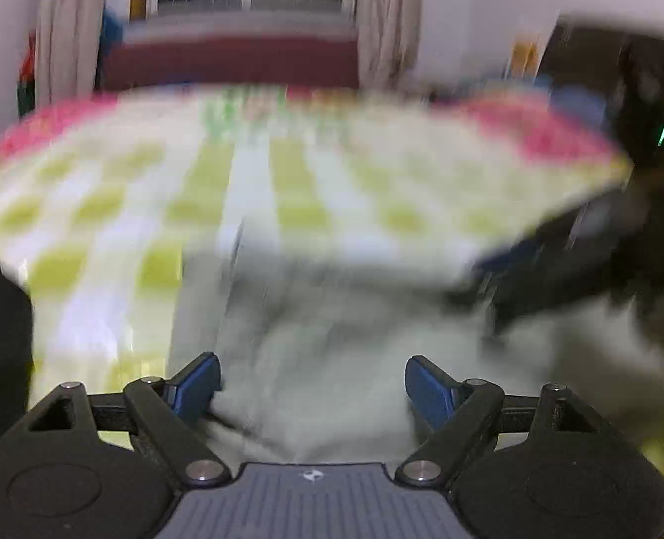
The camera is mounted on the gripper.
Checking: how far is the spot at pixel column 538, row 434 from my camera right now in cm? Roughly 6.7cm.
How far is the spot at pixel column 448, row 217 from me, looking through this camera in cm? The depth is 41.6cm.
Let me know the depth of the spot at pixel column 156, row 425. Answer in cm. Maybe 7.2cm.
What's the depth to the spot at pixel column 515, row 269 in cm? The depth is 17.8cm.
